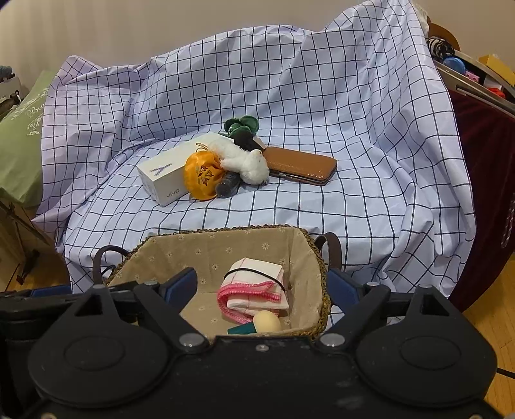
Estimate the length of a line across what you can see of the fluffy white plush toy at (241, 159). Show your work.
Real size ≈ 11.4 cm
Edges: (213, 140), (268, 177)
Apparent size = √((268 - 213)² + (177 - 140)²) = 66 px
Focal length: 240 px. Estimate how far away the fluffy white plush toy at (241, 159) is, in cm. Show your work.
Distance from the camera = focal length · real size / apparent size = 240 · 11.4 / 66 = 41.5 cm
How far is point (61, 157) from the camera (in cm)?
37.6
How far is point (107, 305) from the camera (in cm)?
6.6
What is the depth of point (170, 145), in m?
0.577
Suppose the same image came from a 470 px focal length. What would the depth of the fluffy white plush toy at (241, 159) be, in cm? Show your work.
Distance from the camera = focal length · real size / apparent size = 470 · 11.4 / 66 = 81.2 cm
